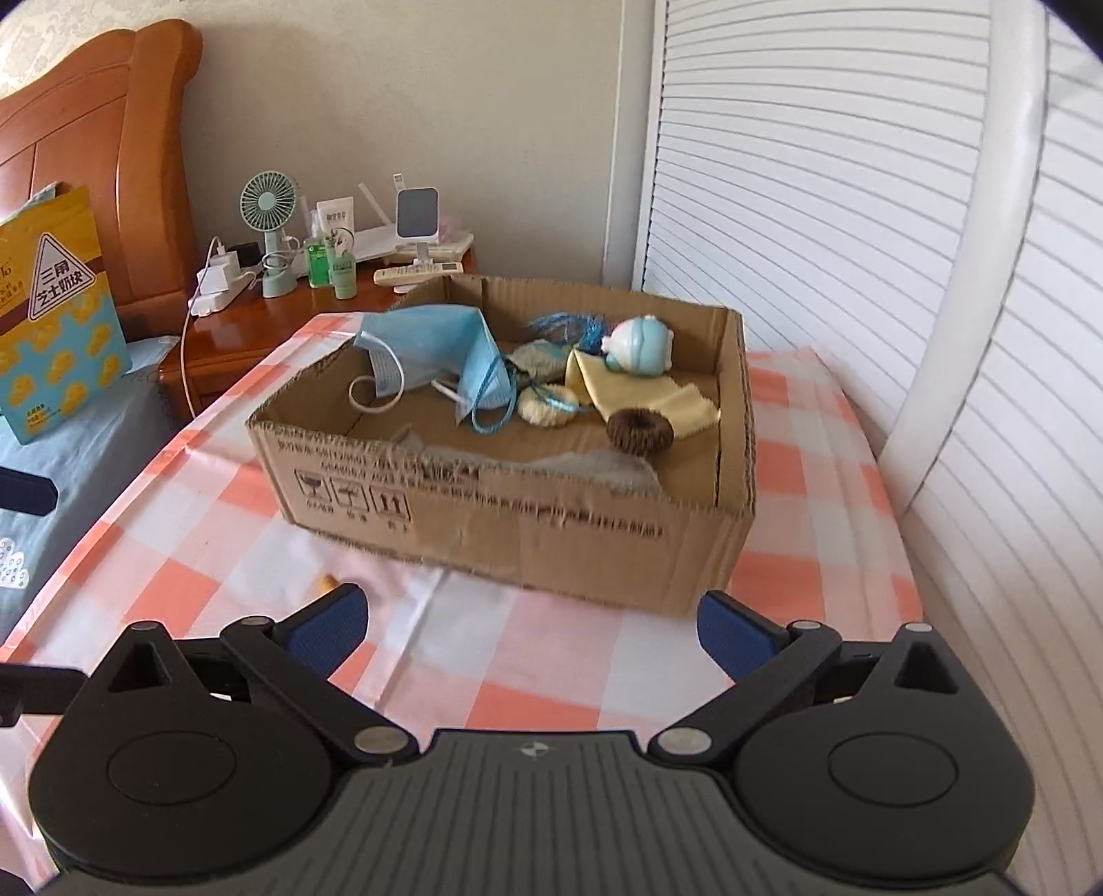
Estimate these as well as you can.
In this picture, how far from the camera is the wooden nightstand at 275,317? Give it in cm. Maybe 67.0 cm.
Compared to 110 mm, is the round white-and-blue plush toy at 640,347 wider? no
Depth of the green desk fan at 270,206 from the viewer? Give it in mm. Close to 661 mm.
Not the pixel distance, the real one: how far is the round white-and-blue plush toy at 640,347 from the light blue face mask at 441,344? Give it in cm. Best guess: 14.6 cm.
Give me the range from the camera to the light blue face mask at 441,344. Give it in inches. 14.1 in.
